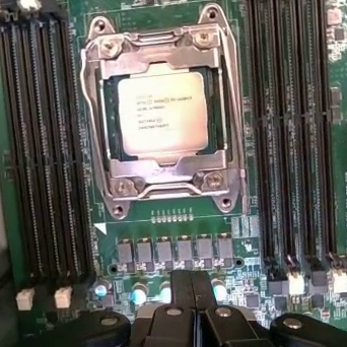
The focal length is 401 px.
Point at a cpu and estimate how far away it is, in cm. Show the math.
Location: (161, 111)
Edges: (118, 122), (207, 115)
Size in the image = √((207 − 118)² + (122 − 115)²) = 89 px
Actual size ≈ 4.4 cm
Depth = focal length × actual size ÷ size in the image = 401 × 4.4 ÷ 89 = 19.8 cm
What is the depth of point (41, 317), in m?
0.221
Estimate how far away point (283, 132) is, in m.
0.195
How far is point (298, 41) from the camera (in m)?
0.190
